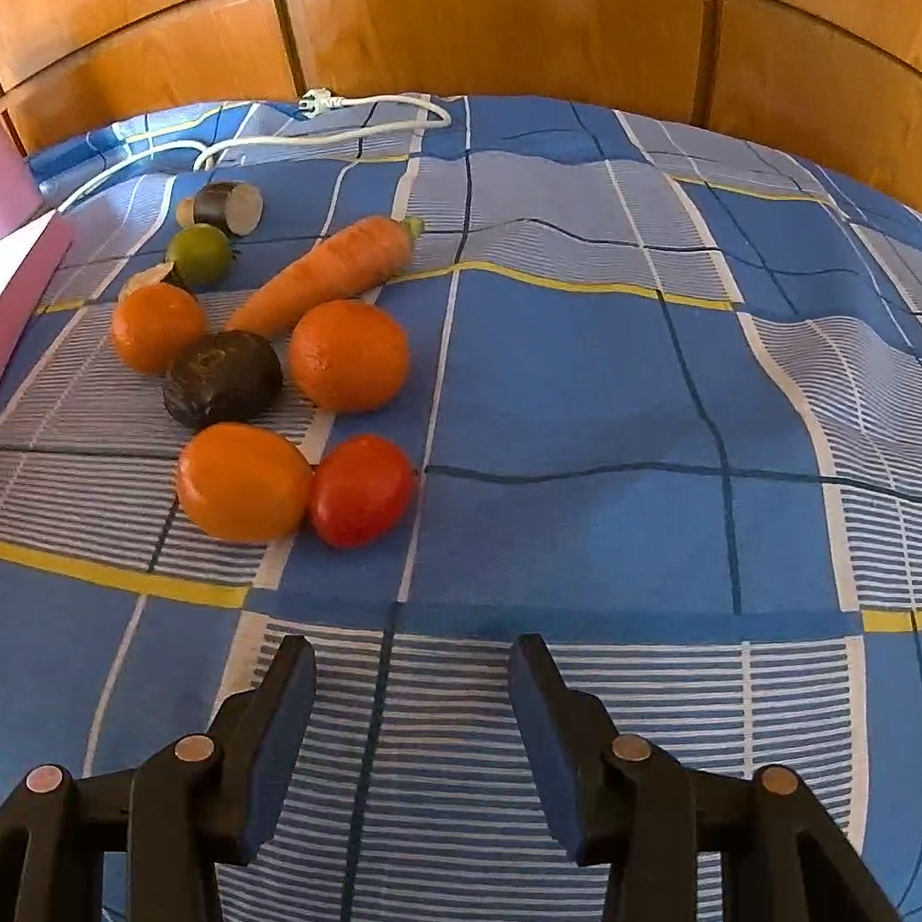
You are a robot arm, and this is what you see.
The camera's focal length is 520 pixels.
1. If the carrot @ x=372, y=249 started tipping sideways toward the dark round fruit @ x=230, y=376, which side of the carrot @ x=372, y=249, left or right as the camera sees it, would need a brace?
left
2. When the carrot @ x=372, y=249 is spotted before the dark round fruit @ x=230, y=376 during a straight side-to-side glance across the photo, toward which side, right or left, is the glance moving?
left
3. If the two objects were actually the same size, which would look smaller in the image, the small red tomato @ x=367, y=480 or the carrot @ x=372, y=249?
the carrot
